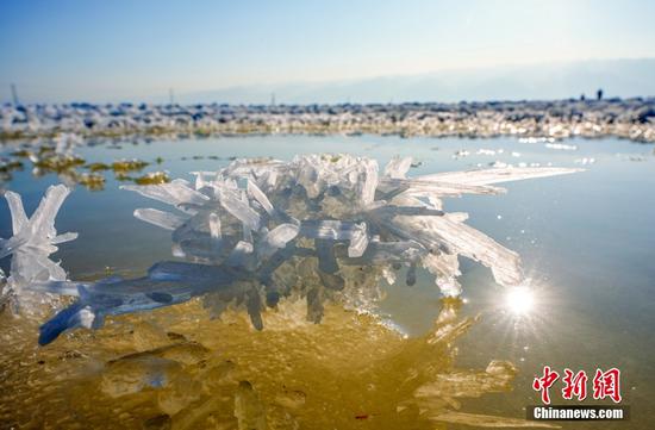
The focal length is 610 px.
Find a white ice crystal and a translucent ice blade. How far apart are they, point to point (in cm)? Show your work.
White ice crystal: pixel (299, 235), depth ≈ 28.4 cm
Translucent ice blade: pixel (497, 175), depth ≈ 34.9 cm
Difference across the image ≈ 11.6 cm
Depth difference = 34.9 − 28.4 = 6.5 cm
Total distance = √(difference across the image² + depth difference²) = √(11.6² + 6.5²) = 13.3 cm
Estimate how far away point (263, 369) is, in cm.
33.0
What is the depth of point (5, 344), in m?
0.354
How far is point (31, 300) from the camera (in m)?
0.383
